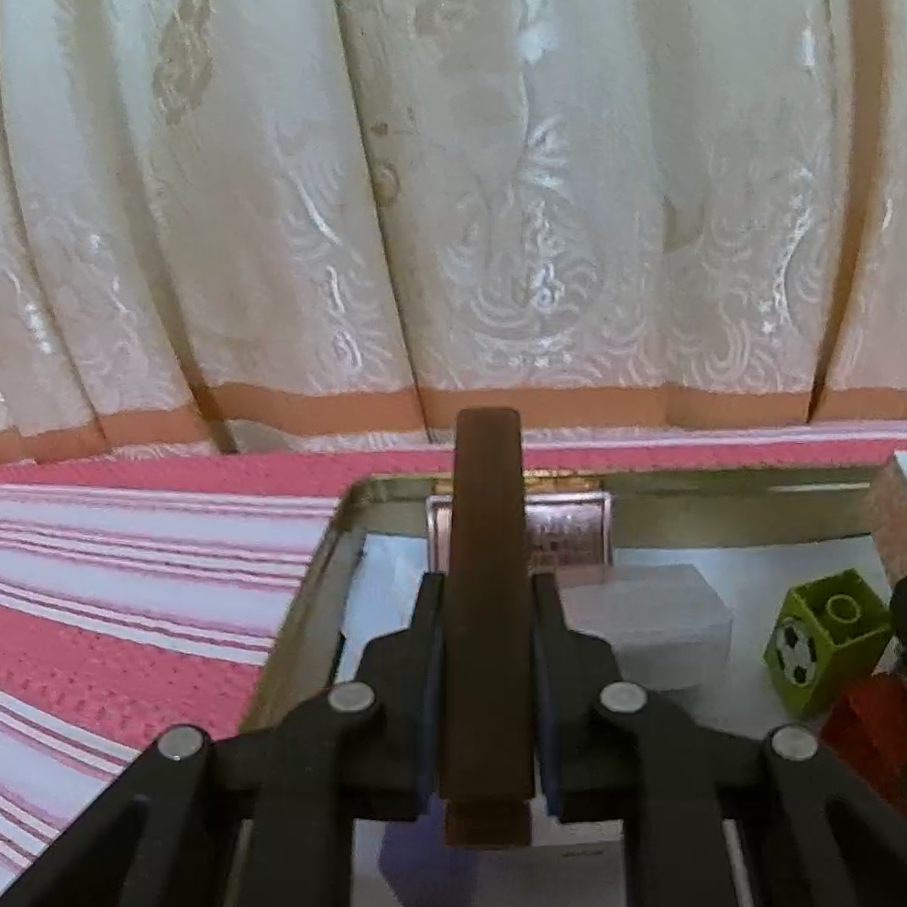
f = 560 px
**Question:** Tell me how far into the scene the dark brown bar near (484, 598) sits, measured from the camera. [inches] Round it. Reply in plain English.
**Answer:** Looking through the camera, the dark brown bar near (484, 598) is about 4 inches away.

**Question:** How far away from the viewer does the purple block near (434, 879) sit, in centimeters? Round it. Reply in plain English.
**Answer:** Seen from the camera, the purple block near (434, 879) lies at a depth of 10 centimeters.

